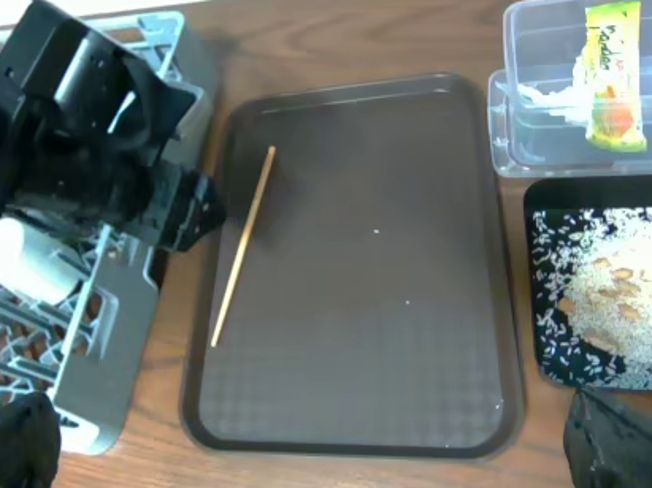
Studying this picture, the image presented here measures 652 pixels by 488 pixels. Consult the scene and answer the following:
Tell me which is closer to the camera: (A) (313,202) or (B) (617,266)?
(B) (617,266)

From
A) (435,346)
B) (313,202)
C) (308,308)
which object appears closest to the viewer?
(435,346)

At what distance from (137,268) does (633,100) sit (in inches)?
19.07

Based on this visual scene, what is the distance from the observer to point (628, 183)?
0.478 metres

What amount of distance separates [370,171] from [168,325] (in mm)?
269

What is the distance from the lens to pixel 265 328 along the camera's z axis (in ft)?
1.655

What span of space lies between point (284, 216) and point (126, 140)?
23.2 centimetres

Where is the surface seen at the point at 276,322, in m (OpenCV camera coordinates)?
(-0.049, 0.077, 0.505)

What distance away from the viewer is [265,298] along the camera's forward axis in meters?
0.519

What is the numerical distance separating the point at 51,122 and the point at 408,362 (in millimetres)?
338

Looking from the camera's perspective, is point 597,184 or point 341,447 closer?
point 341,447

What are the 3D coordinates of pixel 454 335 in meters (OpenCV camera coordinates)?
(0.114, 0.081, 0.464)

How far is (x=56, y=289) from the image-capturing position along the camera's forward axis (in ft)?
1.668

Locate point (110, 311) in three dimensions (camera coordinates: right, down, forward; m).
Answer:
(-0.204, 0.064, 0.476)

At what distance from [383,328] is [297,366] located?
0.087 metres

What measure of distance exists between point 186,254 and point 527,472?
1.269ft

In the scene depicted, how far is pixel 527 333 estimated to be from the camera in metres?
0.452

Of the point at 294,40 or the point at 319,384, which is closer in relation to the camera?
the point at 319,384

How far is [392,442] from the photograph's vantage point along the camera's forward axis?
1.422 feet

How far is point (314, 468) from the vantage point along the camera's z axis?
0.437 m

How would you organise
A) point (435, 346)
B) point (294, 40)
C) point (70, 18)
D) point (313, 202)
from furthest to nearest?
1. point (294, 40)
2. point (313, 202)
3. point (435, 346)
4. point (70, 18)

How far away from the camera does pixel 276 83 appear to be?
653 millimetres

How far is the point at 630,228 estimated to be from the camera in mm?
472
